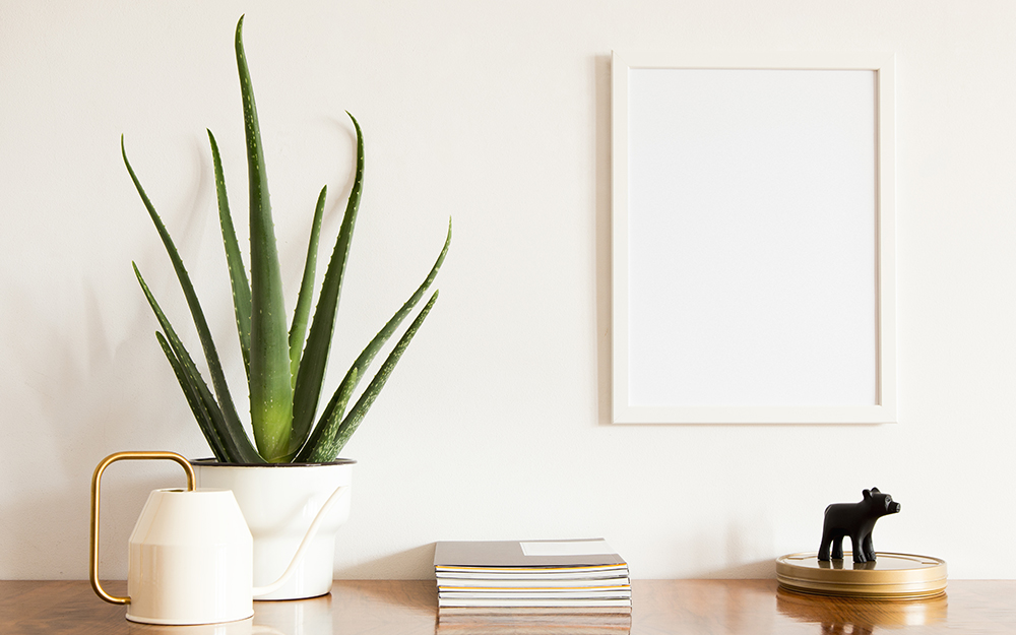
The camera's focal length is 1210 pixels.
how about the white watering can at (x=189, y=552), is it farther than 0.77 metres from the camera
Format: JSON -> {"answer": true}
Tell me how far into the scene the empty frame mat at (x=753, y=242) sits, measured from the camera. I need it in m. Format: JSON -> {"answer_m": 1.47}
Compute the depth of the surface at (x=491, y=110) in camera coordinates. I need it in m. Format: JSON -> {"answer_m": 1.47}
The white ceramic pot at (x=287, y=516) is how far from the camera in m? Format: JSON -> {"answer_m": 1.28}
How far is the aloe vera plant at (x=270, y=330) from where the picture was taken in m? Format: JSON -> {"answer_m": 1.28}
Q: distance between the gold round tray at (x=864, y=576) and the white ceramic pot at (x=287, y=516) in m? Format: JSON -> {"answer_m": 0.62}
